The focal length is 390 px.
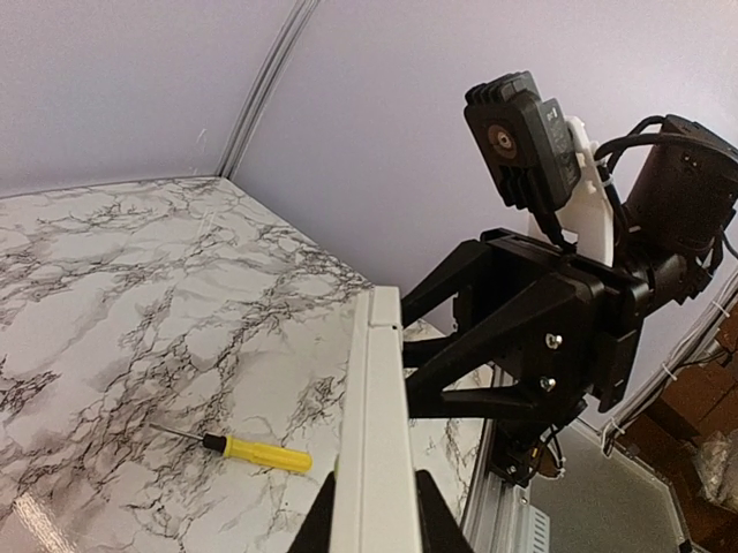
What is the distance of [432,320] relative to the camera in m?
0.737

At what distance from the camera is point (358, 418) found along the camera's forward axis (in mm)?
84

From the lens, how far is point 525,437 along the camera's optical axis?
1.625ft

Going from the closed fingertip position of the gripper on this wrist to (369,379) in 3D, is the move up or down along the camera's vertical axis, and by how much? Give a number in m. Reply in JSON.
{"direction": "up", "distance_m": 0.029}

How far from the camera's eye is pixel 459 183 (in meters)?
0.680

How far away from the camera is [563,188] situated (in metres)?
0.136

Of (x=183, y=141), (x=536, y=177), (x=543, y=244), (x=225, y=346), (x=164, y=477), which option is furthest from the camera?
(x=183, y=141)

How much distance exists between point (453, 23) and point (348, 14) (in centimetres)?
22.0

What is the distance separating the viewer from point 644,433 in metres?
1.644

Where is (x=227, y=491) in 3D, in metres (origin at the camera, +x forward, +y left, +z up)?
(0.271, 0.121, -0.168)

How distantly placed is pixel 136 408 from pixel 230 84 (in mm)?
658

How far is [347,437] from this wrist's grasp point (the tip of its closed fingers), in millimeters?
26

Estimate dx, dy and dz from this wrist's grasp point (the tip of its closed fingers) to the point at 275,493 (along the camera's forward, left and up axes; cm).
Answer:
(20.0, 8.7, -12.5)

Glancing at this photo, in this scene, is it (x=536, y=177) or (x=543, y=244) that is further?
(x=543, y=244)

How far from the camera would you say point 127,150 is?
0.563 m

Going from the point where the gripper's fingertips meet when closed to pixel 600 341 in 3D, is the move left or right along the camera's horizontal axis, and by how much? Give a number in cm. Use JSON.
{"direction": "right", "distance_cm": 9.2}

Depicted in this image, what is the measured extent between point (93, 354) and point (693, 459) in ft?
7.437

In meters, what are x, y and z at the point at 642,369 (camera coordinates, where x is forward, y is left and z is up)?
(0.638, -0.529, -0.167)

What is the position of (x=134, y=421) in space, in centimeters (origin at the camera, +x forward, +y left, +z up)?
(27.3, 20.5, -11.5)

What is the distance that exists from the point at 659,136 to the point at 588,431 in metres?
0.708

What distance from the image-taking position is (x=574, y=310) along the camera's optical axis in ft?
0.434

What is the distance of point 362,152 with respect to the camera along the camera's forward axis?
730mm

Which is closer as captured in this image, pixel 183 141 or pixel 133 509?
pixel 133 509

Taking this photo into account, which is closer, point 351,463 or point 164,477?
point 351,463

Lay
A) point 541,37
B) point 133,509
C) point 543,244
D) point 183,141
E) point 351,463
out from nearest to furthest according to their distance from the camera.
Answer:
point 351,463 < point 543,244 < point 133,509 < point 541,37 < point 183,141

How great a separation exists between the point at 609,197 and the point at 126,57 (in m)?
0.650

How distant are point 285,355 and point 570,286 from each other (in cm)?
37.4
